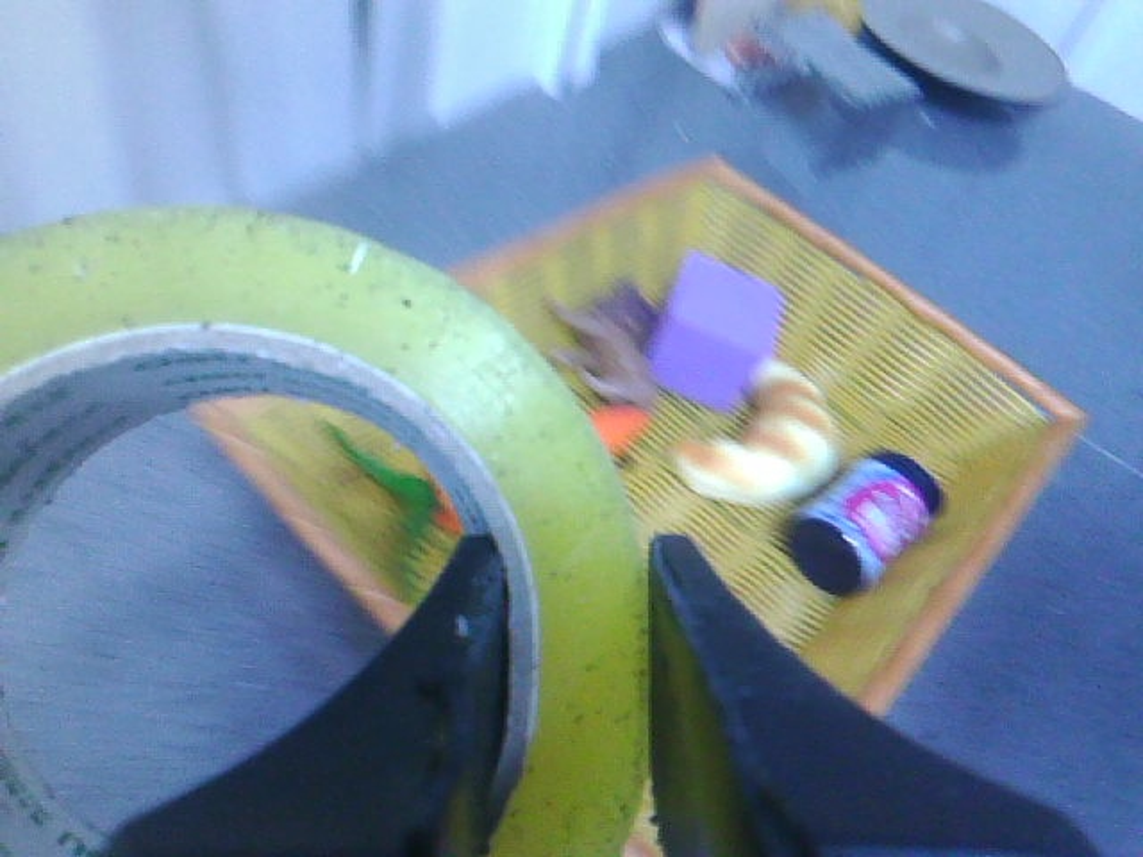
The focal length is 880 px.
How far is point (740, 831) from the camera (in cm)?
7.0
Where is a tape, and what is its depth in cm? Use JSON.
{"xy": [140, 313], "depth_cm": 9.7}
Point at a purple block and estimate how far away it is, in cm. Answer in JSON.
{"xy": [720, 320], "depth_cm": 50.4}
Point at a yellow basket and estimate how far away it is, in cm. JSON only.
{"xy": [911, 382], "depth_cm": 53.8}
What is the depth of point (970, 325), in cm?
64.1
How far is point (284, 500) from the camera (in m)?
0.383
